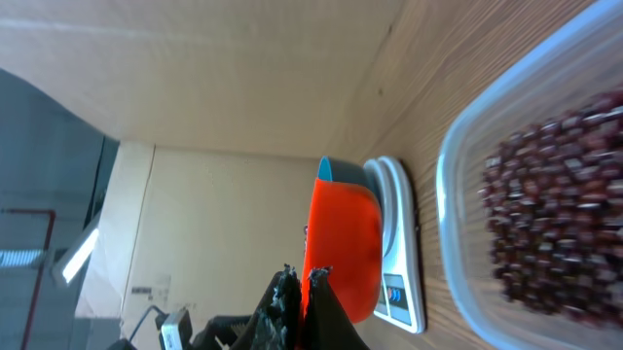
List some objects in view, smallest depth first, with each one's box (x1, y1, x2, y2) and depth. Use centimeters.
- clear plastic container: [436, 0, 623, 349]; 11.1 cm
- white digital kitchen scale: [364, 157, 425, 333]; 37.1 cm
- blue cup: [317, 157, 381, 203]; 39.0 cm

